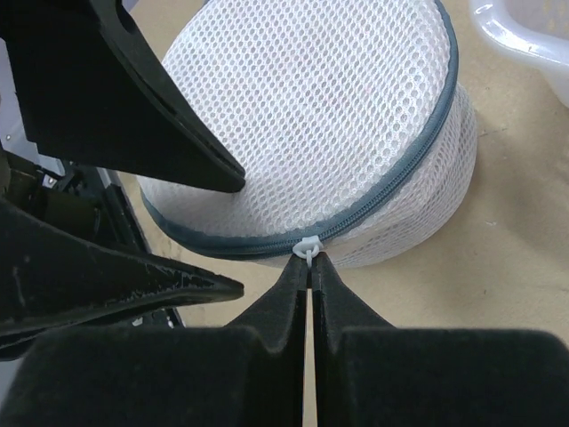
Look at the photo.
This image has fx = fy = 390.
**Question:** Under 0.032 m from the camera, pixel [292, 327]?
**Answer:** nope

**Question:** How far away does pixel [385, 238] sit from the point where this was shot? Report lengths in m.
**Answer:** Roughly 0.156 m from the viewpoint.

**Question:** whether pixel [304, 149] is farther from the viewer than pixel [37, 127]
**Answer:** yep

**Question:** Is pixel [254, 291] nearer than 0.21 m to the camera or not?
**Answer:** nope

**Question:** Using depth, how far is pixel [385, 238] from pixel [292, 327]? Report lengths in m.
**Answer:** The distance is about 0.089 m.

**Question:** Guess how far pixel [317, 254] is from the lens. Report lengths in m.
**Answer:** The depth is 0.135 m.

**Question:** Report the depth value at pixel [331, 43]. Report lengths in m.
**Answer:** Approximately 0.175 m.

